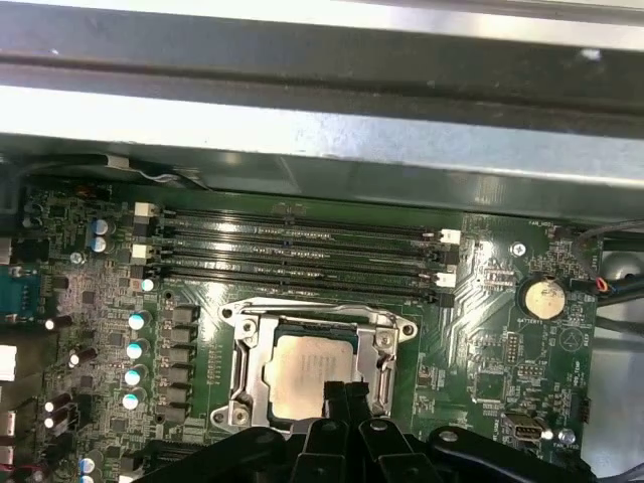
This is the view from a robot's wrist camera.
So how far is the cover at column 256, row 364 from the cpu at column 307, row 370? Approx. 2.6 centimeters
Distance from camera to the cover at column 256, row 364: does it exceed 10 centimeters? Yes
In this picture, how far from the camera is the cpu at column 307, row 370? Approx. 20.0 centimeters
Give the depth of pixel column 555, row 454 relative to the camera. Approx. 20.6 centimeters
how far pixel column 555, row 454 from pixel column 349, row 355 Approx. 12.1 centimeters
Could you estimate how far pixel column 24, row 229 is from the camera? Approx. 20.2 centimeters
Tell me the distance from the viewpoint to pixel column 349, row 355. Approx. 19.9 centimeters
